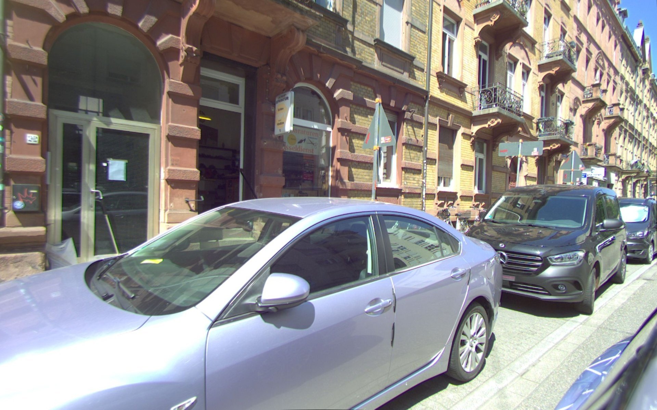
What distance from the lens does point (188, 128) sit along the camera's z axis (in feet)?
36.9

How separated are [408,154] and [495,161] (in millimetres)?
5703

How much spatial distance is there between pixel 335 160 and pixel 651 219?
27.3ft

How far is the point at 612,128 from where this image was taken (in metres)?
26.1

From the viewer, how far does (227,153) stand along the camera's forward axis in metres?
7.08

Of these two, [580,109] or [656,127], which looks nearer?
[580,109]

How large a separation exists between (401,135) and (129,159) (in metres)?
6.84

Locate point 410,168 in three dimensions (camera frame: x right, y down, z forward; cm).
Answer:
(255, -93, 1003)

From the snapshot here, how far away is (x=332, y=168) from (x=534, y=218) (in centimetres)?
414

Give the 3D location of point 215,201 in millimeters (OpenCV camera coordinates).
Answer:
(-792, -1, 2485)

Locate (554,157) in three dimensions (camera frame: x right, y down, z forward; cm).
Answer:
(1217, -222, 1792)

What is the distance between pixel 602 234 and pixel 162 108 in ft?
23.0

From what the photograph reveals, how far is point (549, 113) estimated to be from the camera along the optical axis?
57.2 ft

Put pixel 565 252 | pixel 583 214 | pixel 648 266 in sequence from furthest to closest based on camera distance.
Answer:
pixel 648 266 > pixel 583 214 > pixel 565 252

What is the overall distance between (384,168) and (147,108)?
651cm

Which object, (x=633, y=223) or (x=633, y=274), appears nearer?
(x=633, y=274)

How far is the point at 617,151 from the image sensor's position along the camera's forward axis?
24.5 m

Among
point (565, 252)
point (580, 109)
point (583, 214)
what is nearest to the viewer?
point (565, 252)

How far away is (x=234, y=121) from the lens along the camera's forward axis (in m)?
6.90

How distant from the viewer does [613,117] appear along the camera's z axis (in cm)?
2474

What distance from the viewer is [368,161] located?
8.75 metres

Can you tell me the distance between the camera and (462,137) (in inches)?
469

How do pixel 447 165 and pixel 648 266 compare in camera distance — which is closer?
pixel 648 266
